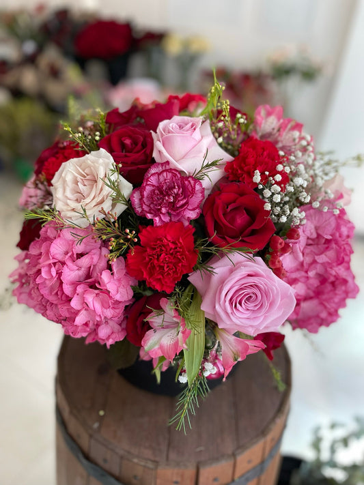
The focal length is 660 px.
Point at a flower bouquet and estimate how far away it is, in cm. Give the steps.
Pixel: (186, 235)
Endpoints: (22, 232), (350, 238)
Apparent span = sqrt((350 - 22)^2 + (238 - 232)^2) = 328 px
Physical span: about 31.5 cm
Distance from the camera = focal length * physical span / apparent span = 660 * 31.5 / 328 = 63.4 cm
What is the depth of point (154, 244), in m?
0.602
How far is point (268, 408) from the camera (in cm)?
77.5
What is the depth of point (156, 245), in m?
0.601
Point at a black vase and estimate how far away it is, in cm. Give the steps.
Pixel: (150, 381)
Endpoints: (117, 370), (217, 385)
Apparent span = sqrt((217 - 117)^2 + (385 - 370)^2) = 101 px
Physical span: about 11.5 cm
Distance from the camera = focal length * physical span / apparent span = 660 * 11.5 / 101 = 75.1 cm
